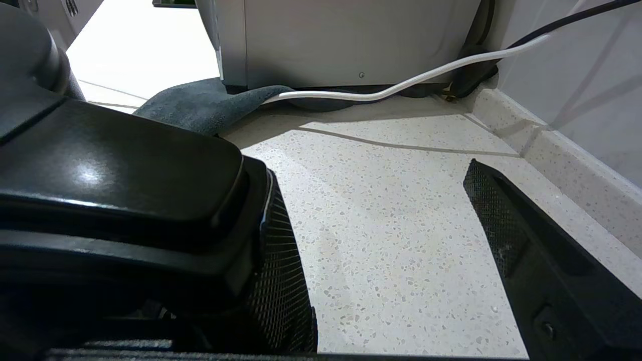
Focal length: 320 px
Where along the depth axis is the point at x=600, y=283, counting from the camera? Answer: Approx. 0.071 meters.
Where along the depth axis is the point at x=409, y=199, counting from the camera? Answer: Approx. 0.337 meters.
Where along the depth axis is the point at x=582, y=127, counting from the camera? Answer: Approx. 0.366 meters.
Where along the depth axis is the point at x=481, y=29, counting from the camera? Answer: Approx. 0.494 meters.
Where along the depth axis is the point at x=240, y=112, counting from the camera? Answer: Approx. 0.355 meters.
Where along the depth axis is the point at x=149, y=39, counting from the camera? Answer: Approx. 0.537 meters.
